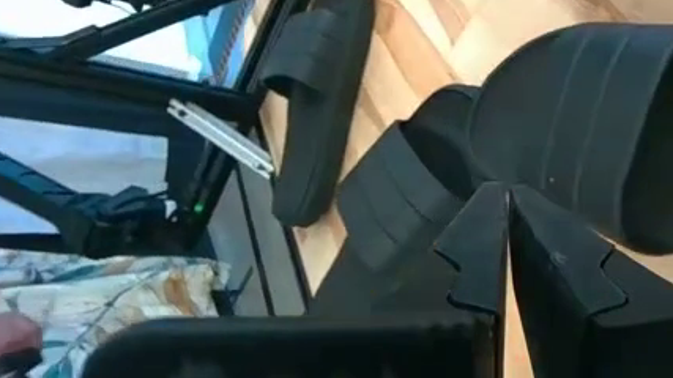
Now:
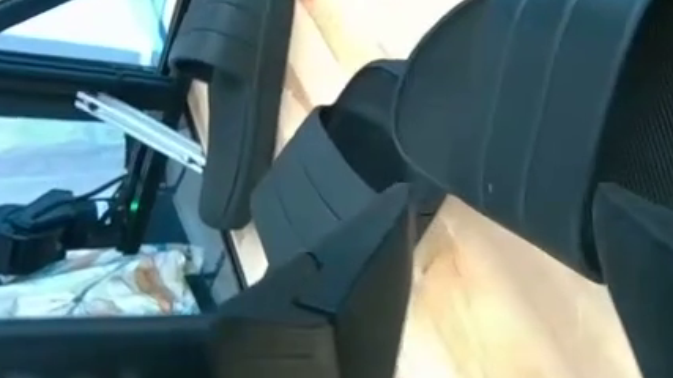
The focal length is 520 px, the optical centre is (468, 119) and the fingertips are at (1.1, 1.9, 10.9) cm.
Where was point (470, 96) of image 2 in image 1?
[538, 114]
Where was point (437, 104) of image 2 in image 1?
[507, 120]
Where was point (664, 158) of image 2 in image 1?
out of view
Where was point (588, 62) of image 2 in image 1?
[630, 91]
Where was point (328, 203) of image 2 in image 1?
[410, 201]
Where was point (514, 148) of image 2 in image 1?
[572, 156]
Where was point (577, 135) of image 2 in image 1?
[620, 145]
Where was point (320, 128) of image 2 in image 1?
[402, 138]
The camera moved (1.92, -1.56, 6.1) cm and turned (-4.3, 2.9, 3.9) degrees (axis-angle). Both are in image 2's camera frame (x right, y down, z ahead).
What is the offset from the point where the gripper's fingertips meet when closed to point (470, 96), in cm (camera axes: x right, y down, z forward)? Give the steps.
Same point in image 1: (538, 114)
Lens distortion: small
Without the rotation = (538, 114) rotated by (4.3, -2.9, -3.9) degrees = (510, 71)
Disparity in x = 510 - 470 = 40 px
Pixels from centre = 510 - 468 = 42 px
Depth = (focal length · move right - pixels from centre · move ahead) / disparity = (520 · 1.92 - 42 · 6.1) / 40 = (998.4 - 256.2) / 40 = 742.2 / 40 = 18.6 cm
Right of the camera = (x - centre x) · depth / focal length = (470 - 468) · 18.6 / 520 = 0.1 cm
Down from the camera = (y - centre y) · depth / focal length = (96 - 119) · 18.6 / 520 = -0.8 cm
Offset = (right, down, depth) - fingertips = (0.1, -0.8, 18.6) - (1.1, 1.9, 10.9) = (-1.0, -2.7, 7.7) cm
Would closing now pinch that exact spot? no
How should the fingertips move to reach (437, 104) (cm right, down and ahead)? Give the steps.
Same point in image 1: (507, 120)
Lens distortion: small
Without the rotation = (507, 120) rotated by (4.3, -2.9, -3.9) degrees = (479, 79)
Disparity in x = 479 - 437 = 42 px
Pixels from centre = 479 - 468 = 11 px
Depth = (focal length · move right - pixels from centre · move ahead) / disparity = (520 · 1.92 - 11 · 6.1) / 42 = (998.4 - 67.1) / 42 = 931.3 / 42 = 22.2 cm
Right of the camera = (x - centre x) · depth / focal length = (437 - 468) · 22.2 / 520 = -1.3 cm
Down from the camera = (y - centre y) · depth / focal length = (104 - 119) · 22.2 / 520 = -0.6 cm
Offset = (right, down, depth) - fingertips = (-1.3, -0.6, 22.2) - (1.1, 1.9, 10.9) = (-2.4, -2.5, 11.3) cm
Would closing now pinch that exact spot? no
